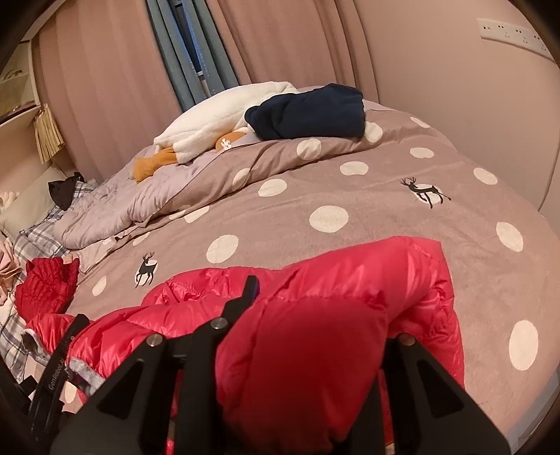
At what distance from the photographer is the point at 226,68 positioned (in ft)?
2.860

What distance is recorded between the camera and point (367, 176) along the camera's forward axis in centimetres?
39.5

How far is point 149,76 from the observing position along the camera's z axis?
81.0 centimetres

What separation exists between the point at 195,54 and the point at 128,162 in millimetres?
794

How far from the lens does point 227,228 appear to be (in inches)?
15.61

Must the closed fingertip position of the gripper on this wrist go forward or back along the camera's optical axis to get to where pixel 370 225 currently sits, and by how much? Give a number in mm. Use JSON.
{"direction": "forward", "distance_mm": 172}

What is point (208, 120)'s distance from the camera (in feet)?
1.866

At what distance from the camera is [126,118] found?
36.54 inches

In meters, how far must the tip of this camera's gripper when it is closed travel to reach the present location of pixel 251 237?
0.237

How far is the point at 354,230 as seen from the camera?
304 mm

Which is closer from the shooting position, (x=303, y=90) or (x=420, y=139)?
(x=420, y=139)

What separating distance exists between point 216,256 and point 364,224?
0.243 meters

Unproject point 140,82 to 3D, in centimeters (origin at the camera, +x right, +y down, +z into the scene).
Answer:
(-80.5, -84.2, 81.8)

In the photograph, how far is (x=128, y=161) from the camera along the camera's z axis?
1.093 metres

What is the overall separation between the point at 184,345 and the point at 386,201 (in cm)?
34.6

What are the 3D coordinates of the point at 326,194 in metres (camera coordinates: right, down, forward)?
(0.084, -0.062, 0.382)

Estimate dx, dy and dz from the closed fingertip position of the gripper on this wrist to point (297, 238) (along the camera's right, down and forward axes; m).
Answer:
(0.025, -0.022, 0.197)

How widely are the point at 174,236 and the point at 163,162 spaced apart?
0.320 metres

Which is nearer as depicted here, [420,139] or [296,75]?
[420,139]

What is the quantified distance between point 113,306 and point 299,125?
58.5 cm

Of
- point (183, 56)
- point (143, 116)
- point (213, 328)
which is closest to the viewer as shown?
point (213, 328)

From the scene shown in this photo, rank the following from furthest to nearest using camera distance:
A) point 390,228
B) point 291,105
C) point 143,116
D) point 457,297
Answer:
1. point 143,116
2. point 291,105
3. point 390,228
4. point 457,297

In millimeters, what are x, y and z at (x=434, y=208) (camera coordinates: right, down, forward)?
(245, -33, 278)

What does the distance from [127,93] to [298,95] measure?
3.655 feet

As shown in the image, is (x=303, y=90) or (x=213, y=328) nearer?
(x=213, y=328)

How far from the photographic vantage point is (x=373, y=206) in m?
0.327

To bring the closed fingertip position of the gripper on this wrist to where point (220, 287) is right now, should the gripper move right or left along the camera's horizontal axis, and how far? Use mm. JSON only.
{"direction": "left", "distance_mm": 61}
